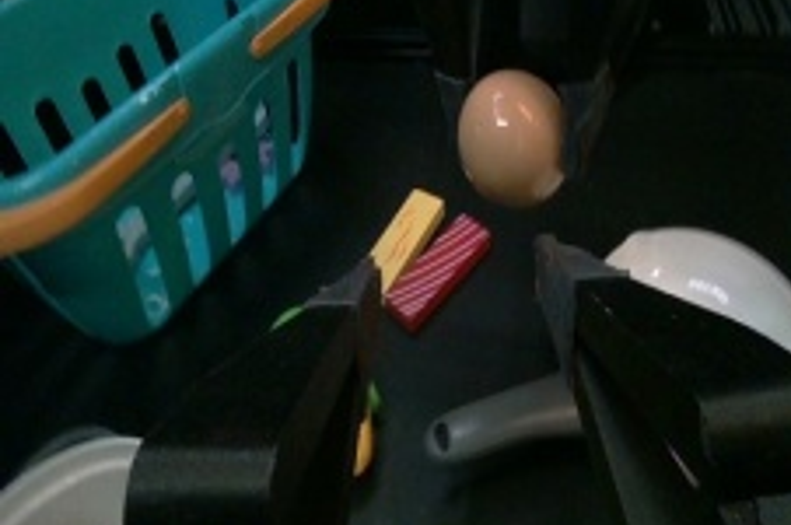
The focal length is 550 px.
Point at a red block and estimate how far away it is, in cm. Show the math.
Pixel: (463, 243)
Edges: (396, 317), (481, 224)
Span in pixels = sqrt((481 - 396)^2 + (317 - 224)^2) = 126 px
Real span: about 7.9 cm
Depth = focal length * real span / span in pixels = 550 * 7.9 / 126 = 34.5 cm
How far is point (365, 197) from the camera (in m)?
0.427
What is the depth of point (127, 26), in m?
0.450
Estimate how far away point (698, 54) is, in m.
0.492
